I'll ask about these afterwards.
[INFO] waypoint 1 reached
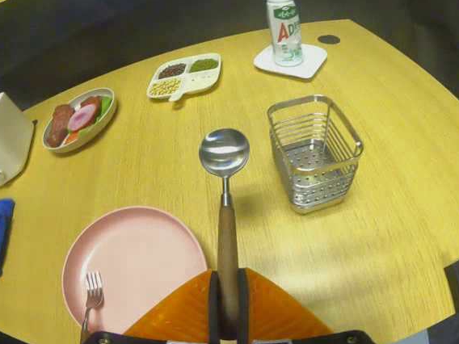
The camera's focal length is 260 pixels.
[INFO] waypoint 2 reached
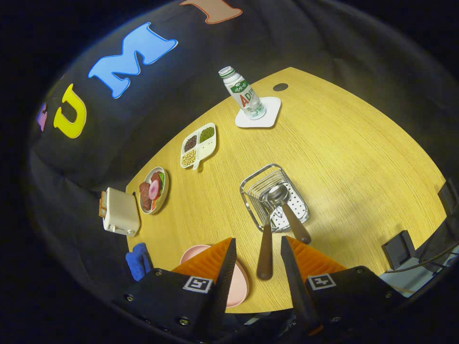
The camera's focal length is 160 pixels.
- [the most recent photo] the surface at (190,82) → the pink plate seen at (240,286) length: 74.8 centimetres
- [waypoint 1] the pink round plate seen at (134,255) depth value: 28.7 centimetres
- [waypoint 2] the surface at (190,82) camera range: 51.1 centimetres
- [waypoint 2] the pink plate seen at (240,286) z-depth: 24.2 centimetres
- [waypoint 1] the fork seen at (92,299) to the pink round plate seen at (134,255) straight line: 9.0 centimetres
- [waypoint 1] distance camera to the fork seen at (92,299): 25.2 centimetres
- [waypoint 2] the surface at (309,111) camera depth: 34.7 centimetres
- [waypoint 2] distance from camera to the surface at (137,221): 54.8 centimetres
